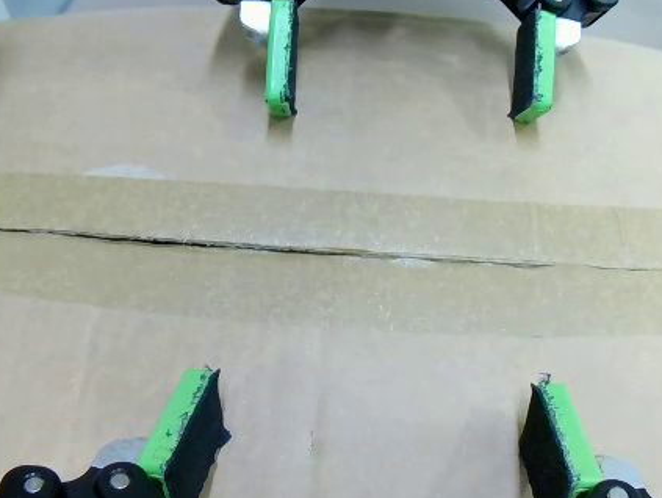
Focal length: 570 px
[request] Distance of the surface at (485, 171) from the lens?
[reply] Roughly 20.5 centimeters.
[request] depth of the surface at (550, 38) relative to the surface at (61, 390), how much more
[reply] Roughly 4.5 centimeters.
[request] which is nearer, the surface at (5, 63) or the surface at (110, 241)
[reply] The surface at (110, 241).
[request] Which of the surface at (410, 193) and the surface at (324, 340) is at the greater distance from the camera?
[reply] The surface at (410, 193).
